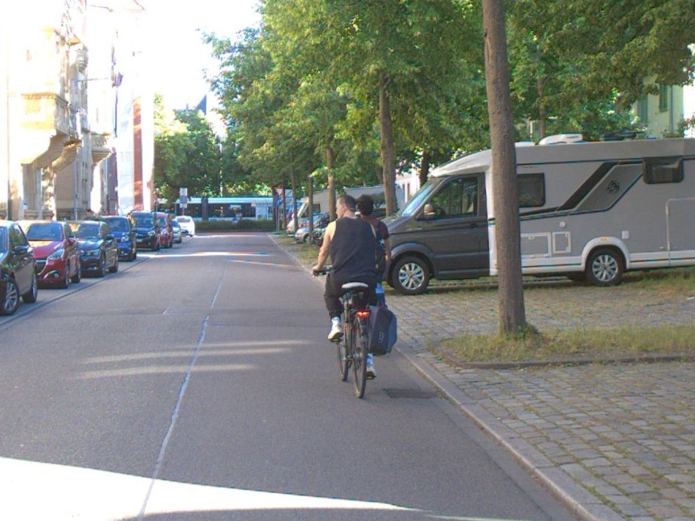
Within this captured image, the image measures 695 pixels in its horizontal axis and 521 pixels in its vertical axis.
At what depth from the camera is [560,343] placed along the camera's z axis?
12.8m

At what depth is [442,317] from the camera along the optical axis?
17358 millimetres

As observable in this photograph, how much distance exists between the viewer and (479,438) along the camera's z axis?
8652 millimetres

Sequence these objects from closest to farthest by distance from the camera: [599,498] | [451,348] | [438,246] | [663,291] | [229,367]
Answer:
[599,498]
[229,367]
[451,348]
[663,291]
[438,246]

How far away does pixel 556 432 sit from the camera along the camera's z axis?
28.2 ft

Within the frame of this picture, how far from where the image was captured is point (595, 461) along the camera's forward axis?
7.70 meters

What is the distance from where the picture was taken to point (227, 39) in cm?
3751

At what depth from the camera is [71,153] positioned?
147 ft

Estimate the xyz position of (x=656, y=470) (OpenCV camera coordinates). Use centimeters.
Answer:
(187, 121, 734)

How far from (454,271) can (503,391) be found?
11858mm

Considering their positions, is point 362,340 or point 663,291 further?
point 663,291

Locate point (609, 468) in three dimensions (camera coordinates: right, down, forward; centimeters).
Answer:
(161, 122, 746)

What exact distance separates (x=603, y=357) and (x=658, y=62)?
24.4ft

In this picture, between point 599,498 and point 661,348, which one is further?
point 661,348

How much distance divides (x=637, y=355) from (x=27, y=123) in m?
29.7

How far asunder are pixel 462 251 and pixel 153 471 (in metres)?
15.5

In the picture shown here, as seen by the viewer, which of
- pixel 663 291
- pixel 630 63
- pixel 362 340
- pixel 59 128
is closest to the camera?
pixel 362 340

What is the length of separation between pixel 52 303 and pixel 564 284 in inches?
376

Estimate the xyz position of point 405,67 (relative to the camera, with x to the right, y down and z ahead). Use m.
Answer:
(1.14, -3.66, 23.44)

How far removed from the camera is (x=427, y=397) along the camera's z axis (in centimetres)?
1054

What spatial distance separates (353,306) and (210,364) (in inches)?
82.3

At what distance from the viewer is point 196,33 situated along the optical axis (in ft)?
121
